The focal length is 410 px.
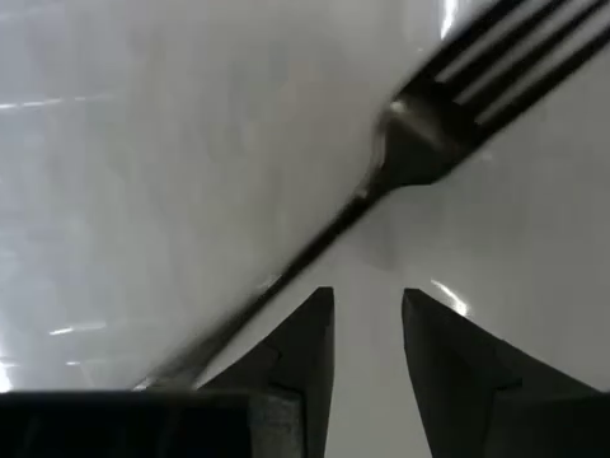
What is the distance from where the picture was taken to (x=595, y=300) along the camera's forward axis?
11.7 cm

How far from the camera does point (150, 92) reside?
104mm

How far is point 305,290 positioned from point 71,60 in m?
0.083

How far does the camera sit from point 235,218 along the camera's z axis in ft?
0.376

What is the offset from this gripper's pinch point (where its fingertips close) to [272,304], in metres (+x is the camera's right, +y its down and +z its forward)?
(-0.027, 0.003, 0.016)

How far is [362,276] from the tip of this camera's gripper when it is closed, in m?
0.012

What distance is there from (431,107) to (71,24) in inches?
3.43

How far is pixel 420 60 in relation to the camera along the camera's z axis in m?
0.096

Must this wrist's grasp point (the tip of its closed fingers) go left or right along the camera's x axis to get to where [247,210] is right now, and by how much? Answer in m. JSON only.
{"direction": "left", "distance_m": 0.033}

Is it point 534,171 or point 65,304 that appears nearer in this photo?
point 534,171

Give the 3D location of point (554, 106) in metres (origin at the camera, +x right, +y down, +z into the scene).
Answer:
(0.062, -0.030, 0.098)

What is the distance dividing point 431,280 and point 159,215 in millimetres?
79

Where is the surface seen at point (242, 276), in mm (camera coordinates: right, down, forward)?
(-18, 14, 121)

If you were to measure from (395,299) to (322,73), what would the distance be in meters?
0.066

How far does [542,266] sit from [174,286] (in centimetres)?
10.7

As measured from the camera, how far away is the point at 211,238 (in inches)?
4.62

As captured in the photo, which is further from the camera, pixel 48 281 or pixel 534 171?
pixel 48 281

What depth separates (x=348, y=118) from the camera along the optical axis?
0.103m

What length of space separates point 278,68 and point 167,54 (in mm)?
27

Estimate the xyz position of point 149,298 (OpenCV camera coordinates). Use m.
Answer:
(-0.046, 0.021, 0.126)

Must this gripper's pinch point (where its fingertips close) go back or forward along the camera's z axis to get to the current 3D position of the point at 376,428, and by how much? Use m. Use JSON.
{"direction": "forward", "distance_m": 0.032}

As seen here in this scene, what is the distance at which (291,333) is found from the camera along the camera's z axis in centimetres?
7.6

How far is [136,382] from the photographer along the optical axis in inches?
5.46

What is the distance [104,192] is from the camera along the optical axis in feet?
0.376

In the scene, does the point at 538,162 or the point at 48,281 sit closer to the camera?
the point at 538,162
